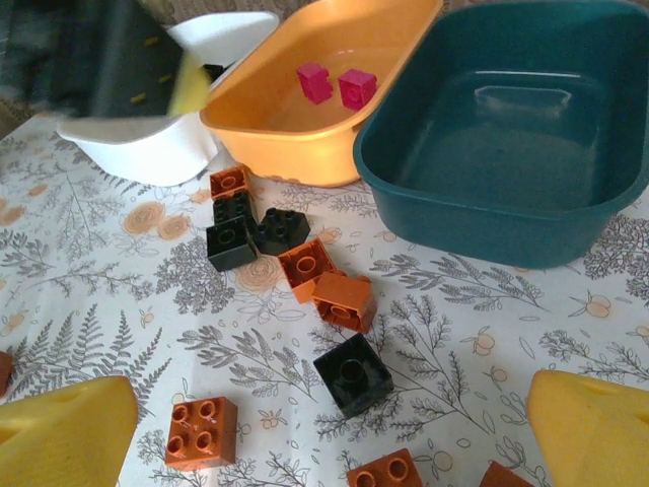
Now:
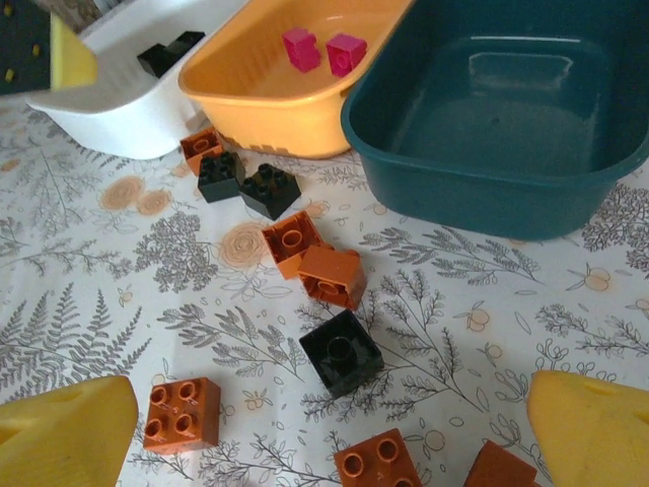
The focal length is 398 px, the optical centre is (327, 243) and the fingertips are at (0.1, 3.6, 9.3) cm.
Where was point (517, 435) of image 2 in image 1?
[522, 457]
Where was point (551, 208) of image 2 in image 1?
[553, 238]
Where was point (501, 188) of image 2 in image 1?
[504, 220]
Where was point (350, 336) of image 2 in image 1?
[361, 359]
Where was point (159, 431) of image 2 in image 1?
[181, 448]
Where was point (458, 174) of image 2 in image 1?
[464, 206]
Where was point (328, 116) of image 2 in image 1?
[340, 148]
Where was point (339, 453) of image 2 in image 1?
[351, 471]
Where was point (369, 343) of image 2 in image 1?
[380, 366]
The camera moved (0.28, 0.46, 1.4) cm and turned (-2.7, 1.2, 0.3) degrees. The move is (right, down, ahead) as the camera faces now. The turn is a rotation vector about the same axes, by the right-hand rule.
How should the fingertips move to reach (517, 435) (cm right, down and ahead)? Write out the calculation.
Match in image 1: (522, 457)
Lens distortion: small
Without the rotation = (522, 457) rotated by (2.7, -1.2, -0.3) degrees = (508, 431)
Shift in x = 508 − 517 = -9 px, too small to triangulate
Depth by eye ≈ 18.1 cm
Right of the camera ≈ 8.8 cm
Down from the camera ≈ 8.9 cm
From the fingertips = (right, down, depth) − fingertips = (8.8, 8.9, 18.1) − (0.1, 3.6, 9.3) = (8.7, 5.3, 8.8) cm
If I closed now, would that point be between the fingertips? no
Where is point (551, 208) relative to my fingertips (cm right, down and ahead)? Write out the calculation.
Match in image 1: (553, 238)
Lens distortion: small, but the point shifts too little to triangulate reliably
Depth by eye ≈ 19.9 cm
Right of the camera = (x − centre x) × depth / focal length = (551 − 327) × 19.9 / 398 = 11.2 cm
Down from the camera = (y − centre y) × depth / focal length = (208 − 243) × 19.9 / 398 = -1.8 cm
From the fingertips = (right, down, depth) − fingertips = (11.2, -1.8, 19.9) − (0.1, 3.6, 9.3) = (11.1, -5.4, 10.6) cm
If I closed now, would that point be between the fingertips? no
